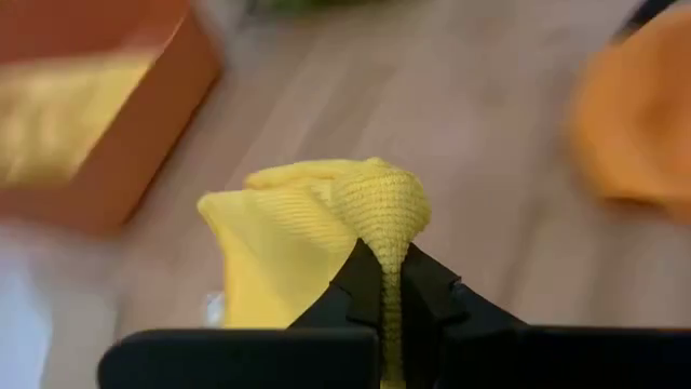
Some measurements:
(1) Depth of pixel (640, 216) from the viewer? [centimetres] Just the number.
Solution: 23.1
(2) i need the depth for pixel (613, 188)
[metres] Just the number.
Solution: 0.226
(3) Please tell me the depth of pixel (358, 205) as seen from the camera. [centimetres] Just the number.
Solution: 10.3
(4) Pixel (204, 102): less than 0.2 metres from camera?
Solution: no
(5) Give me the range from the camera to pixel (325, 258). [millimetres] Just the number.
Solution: 129
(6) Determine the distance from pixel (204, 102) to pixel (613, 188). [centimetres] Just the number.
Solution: 35.6
